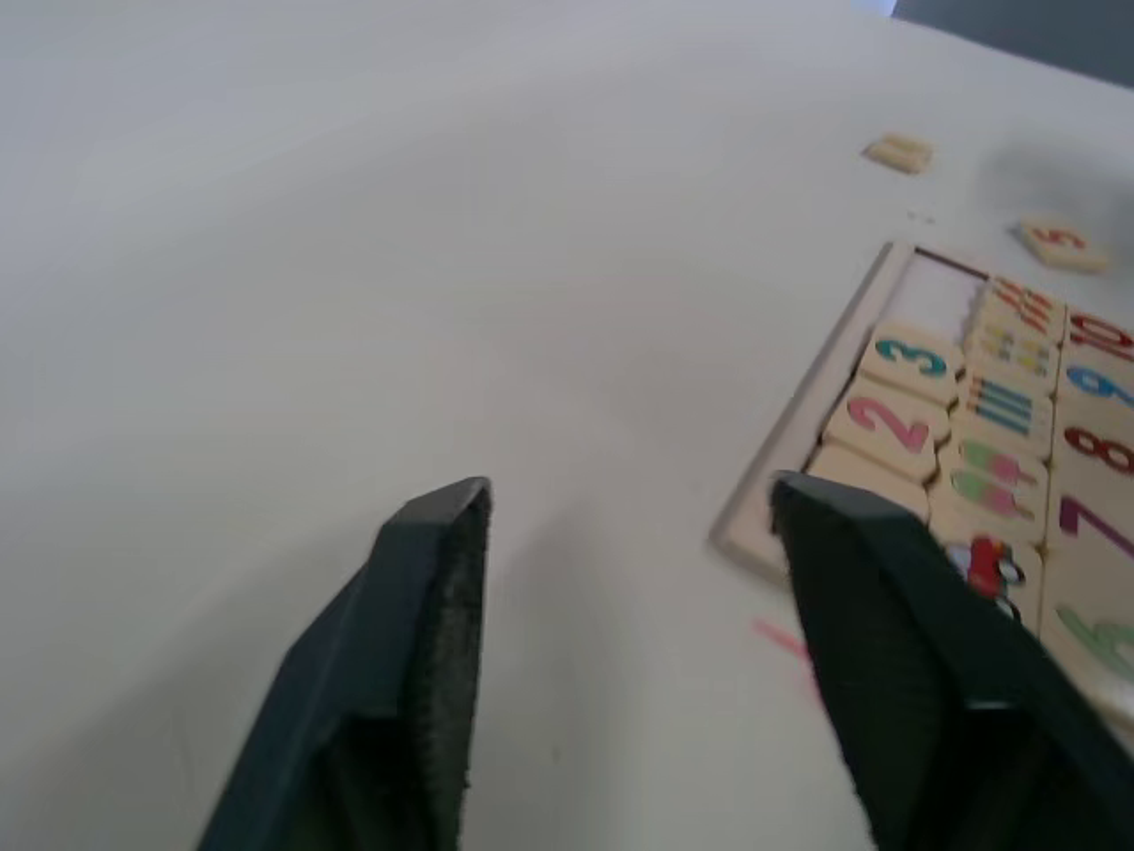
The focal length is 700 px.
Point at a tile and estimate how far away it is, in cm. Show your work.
Location: (840, 465)
Opposite edges: (816, 456), (927, 502)
Apparent size = √((927 - 816)² + (502 - 456)²) = 120 px
Physical size ≈ 2.8 cm
Distance from the camera = focal length × physical size / apparent size = 700 × 2.8 / 120 = 16.3 cm
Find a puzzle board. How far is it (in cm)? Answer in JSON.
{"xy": [963, 394], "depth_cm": 20.7}
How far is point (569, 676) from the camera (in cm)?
12.7
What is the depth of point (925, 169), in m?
0.36
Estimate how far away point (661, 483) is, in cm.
16.6
